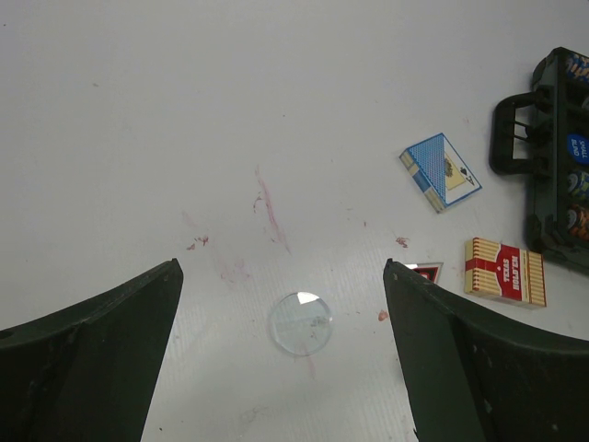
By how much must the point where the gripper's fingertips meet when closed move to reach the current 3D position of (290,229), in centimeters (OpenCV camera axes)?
(-0.1, -1.4, 26.1)

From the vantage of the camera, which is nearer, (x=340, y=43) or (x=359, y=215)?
(x=359, y=215)

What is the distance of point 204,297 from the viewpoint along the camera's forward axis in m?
0.367

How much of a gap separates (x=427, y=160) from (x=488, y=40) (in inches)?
11.94

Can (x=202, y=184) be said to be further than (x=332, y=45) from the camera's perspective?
No

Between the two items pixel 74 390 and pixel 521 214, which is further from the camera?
pixel 521 214

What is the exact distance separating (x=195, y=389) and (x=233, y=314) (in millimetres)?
77

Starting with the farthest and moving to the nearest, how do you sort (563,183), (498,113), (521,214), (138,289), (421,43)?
(421,43)
(498,113)
(521,214)
(563,183)
(138,289)

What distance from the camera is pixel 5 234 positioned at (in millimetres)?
355

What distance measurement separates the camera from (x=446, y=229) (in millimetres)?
448

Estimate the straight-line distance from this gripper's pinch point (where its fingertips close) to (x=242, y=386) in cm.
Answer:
24.2

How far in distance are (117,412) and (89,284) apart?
0.979ft

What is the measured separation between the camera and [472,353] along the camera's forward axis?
0.248ft

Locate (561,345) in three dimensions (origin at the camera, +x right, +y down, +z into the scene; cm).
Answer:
(4.7, 2.1, 6.3)

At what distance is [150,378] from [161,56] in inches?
17.91

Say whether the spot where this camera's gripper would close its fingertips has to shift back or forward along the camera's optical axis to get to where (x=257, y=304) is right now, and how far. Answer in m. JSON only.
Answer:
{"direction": "forward", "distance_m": 0.225}

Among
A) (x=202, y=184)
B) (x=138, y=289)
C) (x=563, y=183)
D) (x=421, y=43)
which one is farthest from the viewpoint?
(x=421, y=43)

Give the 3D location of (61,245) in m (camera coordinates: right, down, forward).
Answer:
(-0.238, 0.020, 0.361)

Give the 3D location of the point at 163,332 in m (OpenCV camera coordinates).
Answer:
(-0.049, 0.039, 0.130)

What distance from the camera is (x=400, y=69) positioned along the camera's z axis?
530 mm

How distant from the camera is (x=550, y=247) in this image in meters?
0.425

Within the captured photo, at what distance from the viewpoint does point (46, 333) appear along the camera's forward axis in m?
0.076

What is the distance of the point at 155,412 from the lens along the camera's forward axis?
32.4 cm

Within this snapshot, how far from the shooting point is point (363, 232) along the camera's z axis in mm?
425

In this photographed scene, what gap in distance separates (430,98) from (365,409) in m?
0.420

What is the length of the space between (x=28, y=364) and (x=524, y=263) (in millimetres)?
483

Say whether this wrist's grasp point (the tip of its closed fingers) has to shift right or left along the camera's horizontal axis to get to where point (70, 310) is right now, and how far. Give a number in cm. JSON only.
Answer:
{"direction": "left", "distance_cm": 5.3}
